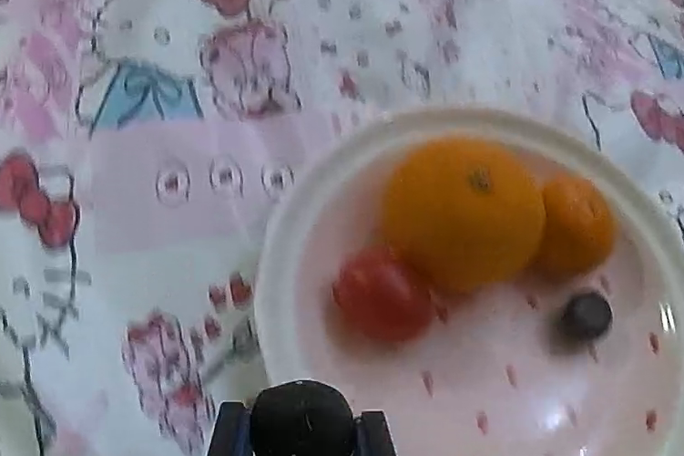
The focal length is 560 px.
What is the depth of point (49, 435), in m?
0.17
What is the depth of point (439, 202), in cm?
19.3
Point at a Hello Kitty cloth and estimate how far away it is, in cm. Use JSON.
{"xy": [96, 9], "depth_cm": 26.3}
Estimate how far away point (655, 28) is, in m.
0.29
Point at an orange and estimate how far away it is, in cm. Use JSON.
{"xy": [460, 202], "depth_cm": 19.0}
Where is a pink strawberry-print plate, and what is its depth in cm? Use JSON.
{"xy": [561, 446], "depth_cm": 20.2}
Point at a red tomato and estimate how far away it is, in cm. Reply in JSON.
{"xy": [379, 294], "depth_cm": 20.1}
